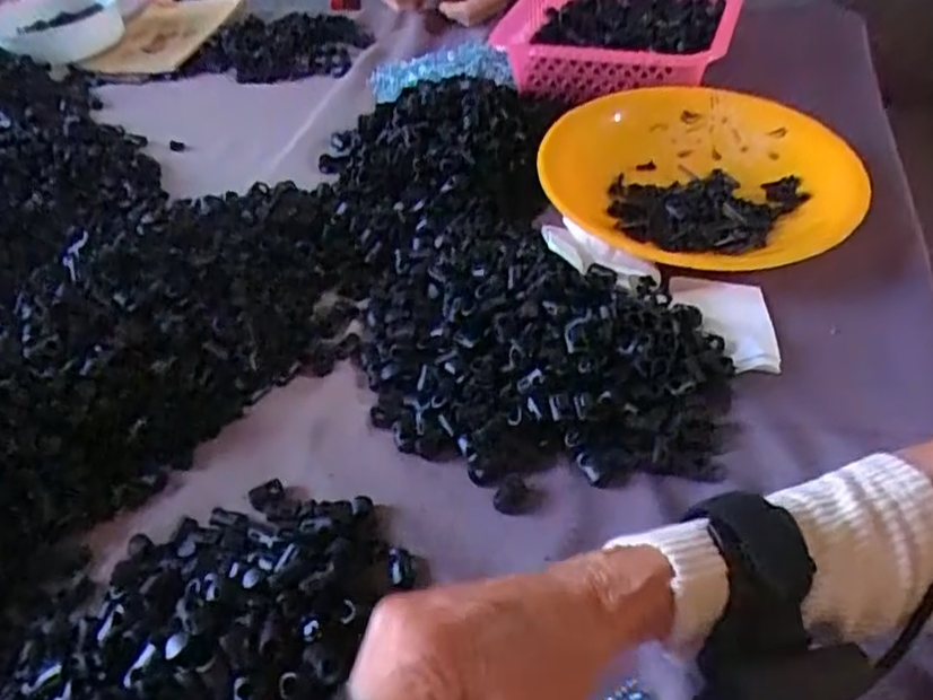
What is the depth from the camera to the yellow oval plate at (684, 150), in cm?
60.3
